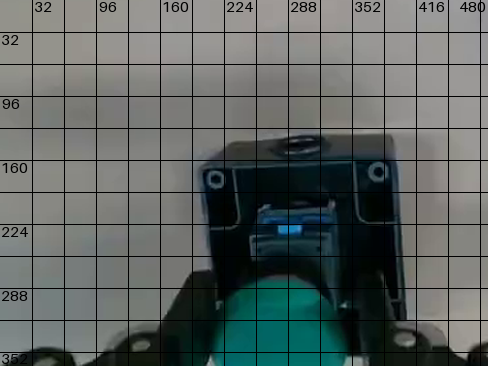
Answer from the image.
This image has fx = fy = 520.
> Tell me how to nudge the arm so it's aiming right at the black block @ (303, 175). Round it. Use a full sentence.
The horizontal and vertical correction to target the black block @ (303, 175) is 0 centimeters right and 3 centimeters up.
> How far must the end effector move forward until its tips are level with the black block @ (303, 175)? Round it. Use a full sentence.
Depth-wise, along the approach, the black block @ (303, 175) lies in front of the fingers by 3 centimeters.
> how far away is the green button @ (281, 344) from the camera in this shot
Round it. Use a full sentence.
The green button @ (281, 344) appears at a camera distance of 13 centimeters.
